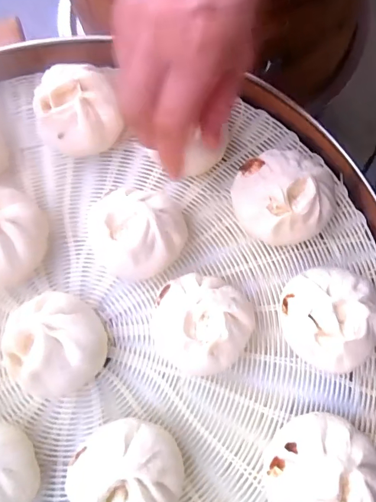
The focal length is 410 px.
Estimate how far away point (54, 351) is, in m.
0.258
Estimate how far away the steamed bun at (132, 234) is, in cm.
30.3
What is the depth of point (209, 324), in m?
0.266
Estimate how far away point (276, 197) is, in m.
0.282
